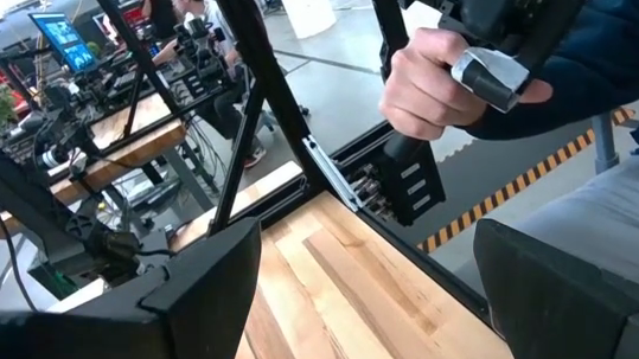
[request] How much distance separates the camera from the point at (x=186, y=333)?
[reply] approximately 64 millimeters
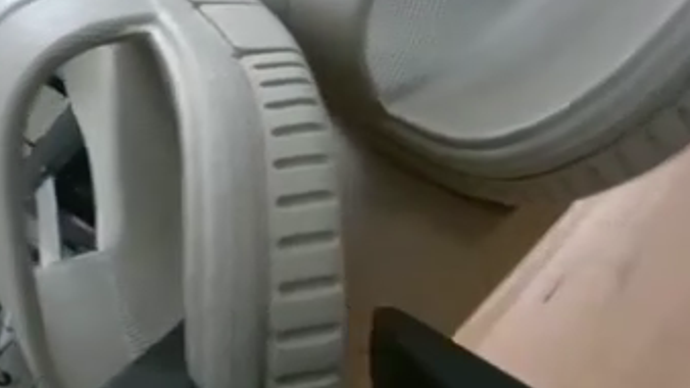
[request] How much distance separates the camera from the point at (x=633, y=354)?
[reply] approximately 267 millimeters
